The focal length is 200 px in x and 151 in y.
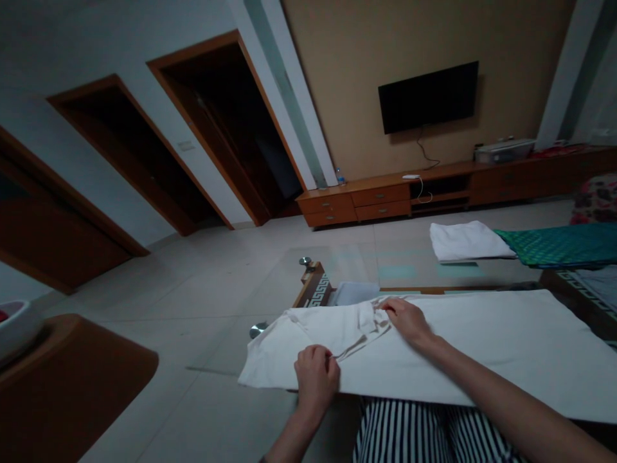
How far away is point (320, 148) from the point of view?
1979mm

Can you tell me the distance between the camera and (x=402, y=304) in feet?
1.243

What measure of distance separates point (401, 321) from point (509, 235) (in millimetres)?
579

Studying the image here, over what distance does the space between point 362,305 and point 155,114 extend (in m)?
2.835

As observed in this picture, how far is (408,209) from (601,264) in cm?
141.3

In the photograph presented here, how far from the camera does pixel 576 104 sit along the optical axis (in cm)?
116.8

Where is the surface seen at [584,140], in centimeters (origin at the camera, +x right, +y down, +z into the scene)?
(203.1, -90.9, 117.8)

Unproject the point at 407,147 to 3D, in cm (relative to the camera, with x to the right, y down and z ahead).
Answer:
(93.8, -105.8, 180.9)

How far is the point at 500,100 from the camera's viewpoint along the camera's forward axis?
4.606ft

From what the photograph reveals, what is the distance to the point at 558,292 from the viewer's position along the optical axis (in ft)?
1.736

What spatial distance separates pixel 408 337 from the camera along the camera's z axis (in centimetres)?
33.5

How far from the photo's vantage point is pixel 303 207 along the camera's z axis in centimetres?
197.2

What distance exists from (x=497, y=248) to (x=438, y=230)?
219 millimetres

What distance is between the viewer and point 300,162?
2.060m

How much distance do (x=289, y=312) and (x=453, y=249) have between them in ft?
1.812

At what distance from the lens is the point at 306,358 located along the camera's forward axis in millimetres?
388

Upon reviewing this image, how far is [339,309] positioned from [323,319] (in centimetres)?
5.0

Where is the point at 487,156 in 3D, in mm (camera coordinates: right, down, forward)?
(1490, -834, 1473)
